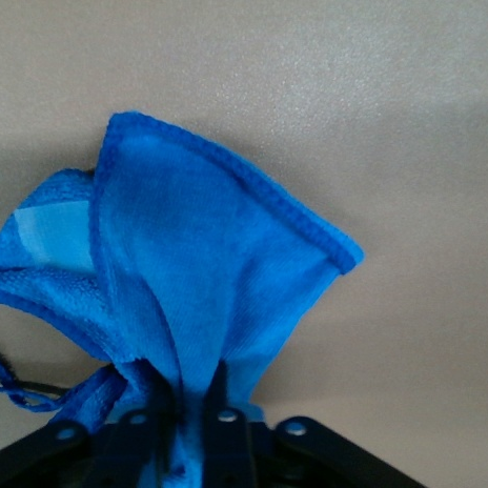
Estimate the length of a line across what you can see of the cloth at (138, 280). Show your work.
Real size ≈ 10.3 cm
Endpoints: (25, 200), (264, 370)
Size in pixels = √((264 - 25)² + (370 - 200)²) = 293 px
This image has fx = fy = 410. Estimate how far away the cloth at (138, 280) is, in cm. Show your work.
Depth = focal length · real size / size in pixels = 410 · 10.3 / 293 = 14.4 cm
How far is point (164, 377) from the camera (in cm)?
13.4
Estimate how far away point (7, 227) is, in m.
0.14
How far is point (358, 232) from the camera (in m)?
0.16
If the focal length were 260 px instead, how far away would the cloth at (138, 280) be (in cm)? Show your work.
Depth = focal length · real size / size in pixels = 260 · 10.3 / 293 = 9.1 cm
